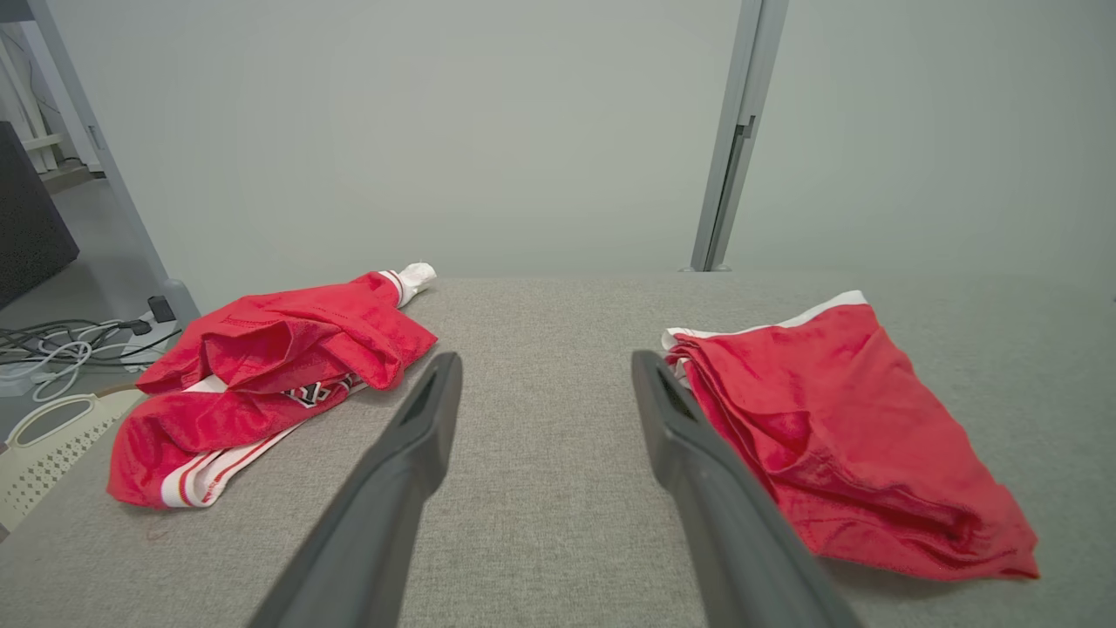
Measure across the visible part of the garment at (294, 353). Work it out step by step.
Real span ~ 29.6 cm
Edges: (110, 473), (429, 266)
Span in the image = sqrt((429 - 110)**2 + (473 - 266)**2) = 380 px
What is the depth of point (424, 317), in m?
0.41
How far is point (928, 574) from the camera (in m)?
0.18
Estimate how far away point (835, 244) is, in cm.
81.7
